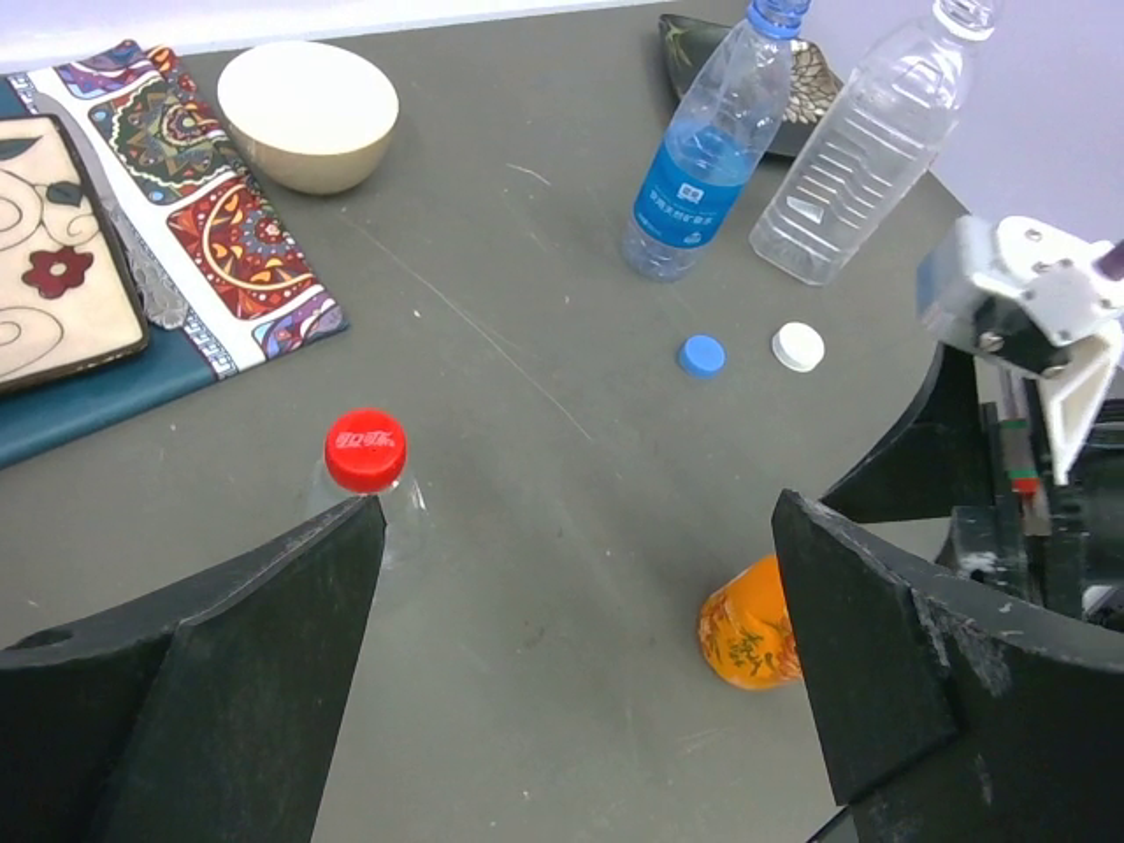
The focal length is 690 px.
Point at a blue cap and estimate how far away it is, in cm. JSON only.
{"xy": [699, 355], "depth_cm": 51.1}
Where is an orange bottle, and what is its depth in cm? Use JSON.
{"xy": [747, 640], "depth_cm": 36.5}
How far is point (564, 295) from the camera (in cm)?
52.0
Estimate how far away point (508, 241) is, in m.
0.533
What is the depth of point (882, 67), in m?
0.457
